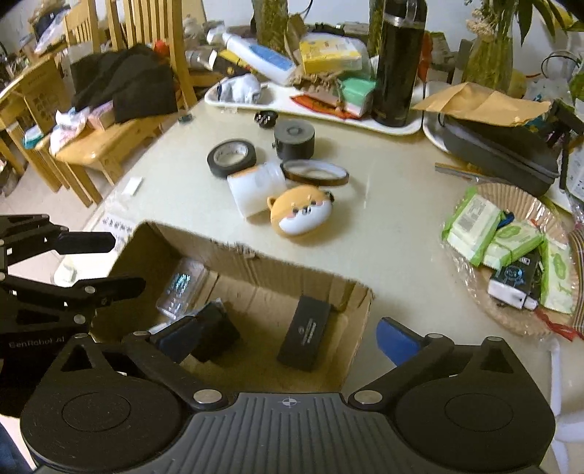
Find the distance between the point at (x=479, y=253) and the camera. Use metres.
0.247 m

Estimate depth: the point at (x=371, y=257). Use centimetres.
29.9 cm

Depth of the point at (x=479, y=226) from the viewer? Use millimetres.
257 mm

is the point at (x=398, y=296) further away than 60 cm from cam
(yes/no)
no

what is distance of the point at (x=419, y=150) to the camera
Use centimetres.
38.3 cm

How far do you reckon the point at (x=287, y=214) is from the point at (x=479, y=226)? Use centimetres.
22.2 cm

